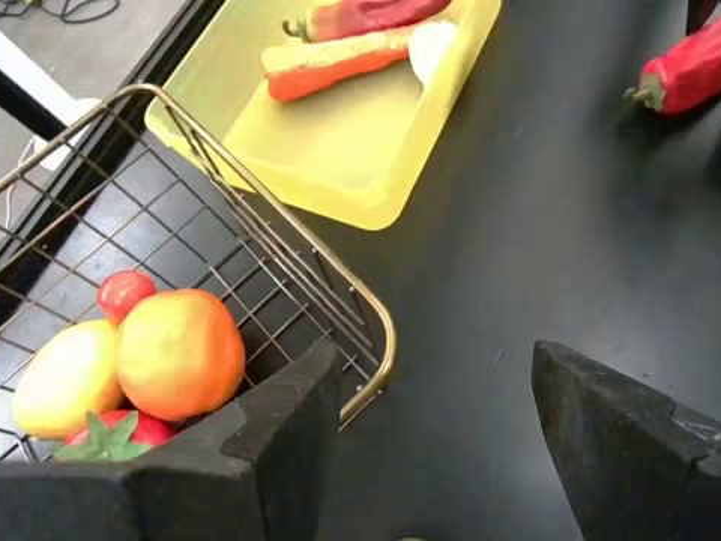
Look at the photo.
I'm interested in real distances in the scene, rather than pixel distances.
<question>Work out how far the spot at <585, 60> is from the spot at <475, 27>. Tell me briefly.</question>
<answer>approx 9.0cm</answer>
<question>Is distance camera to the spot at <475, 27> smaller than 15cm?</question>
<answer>no</answer>
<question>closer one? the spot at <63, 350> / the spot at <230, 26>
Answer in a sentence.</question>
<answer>The spot at <63, 350> is the nearer one.</answer>
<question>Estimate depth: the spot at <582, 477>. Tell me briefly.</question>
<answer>8.1cm from the camera.</answer>
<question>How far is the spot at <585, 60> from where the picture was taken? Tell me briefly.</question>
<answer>Somewhere near 35.9cm.</answer>
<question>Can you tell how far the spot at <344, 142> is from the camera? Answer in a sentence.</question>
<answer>It's 38.1cm away.</answer>
